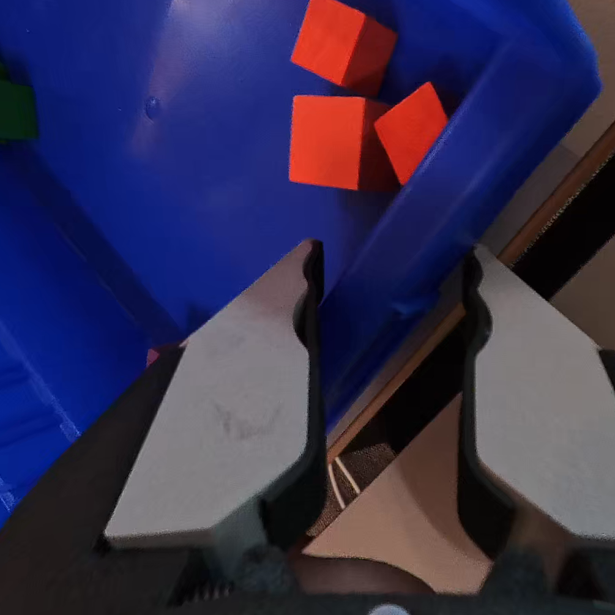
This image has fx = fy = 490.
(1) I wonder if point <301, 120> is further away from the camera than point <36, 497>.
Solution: yes
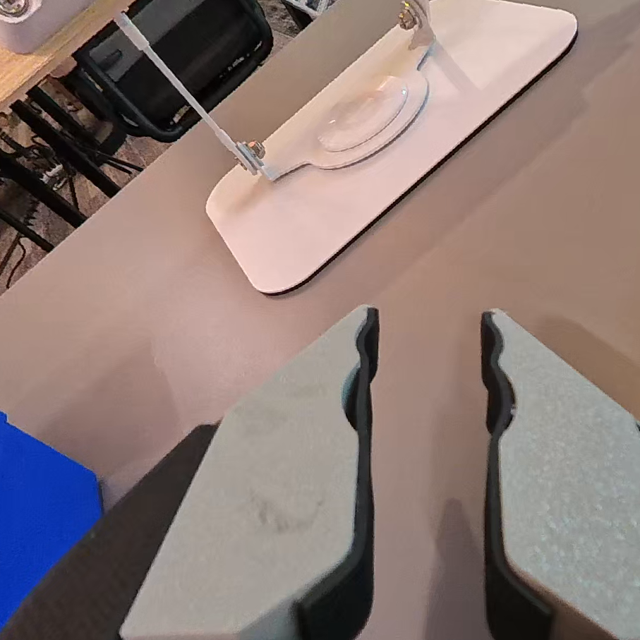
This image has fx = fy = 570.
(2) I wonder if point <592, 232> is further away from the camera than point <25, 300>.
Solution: no
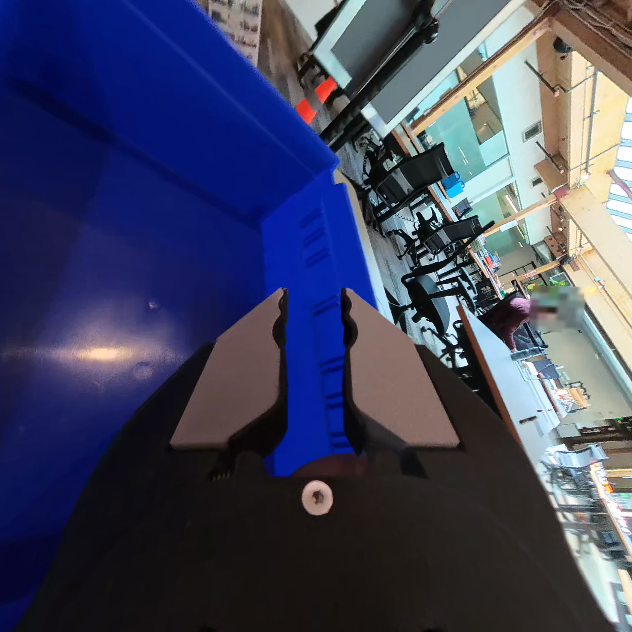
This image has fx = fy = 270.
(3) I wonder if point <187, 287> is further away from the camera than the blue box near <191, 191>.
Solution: no
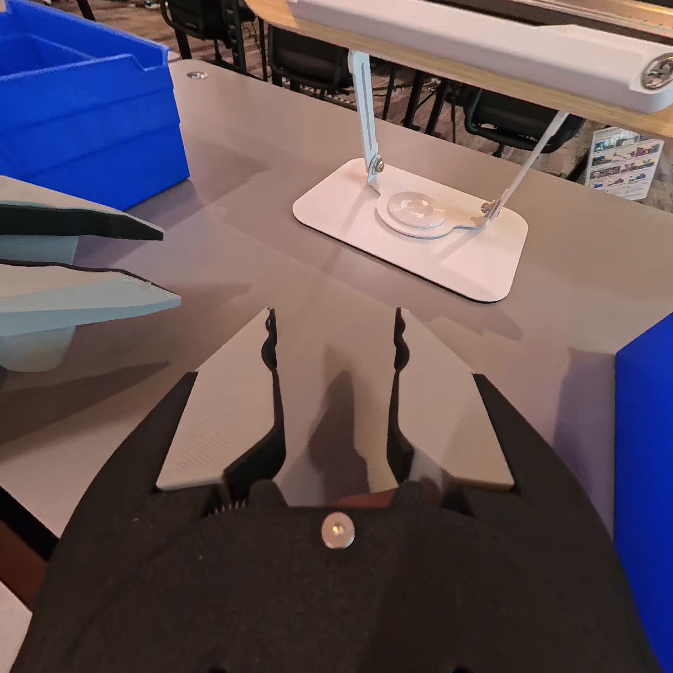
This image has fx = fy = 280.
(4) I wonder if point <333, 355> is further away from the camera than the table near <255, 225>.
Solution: no
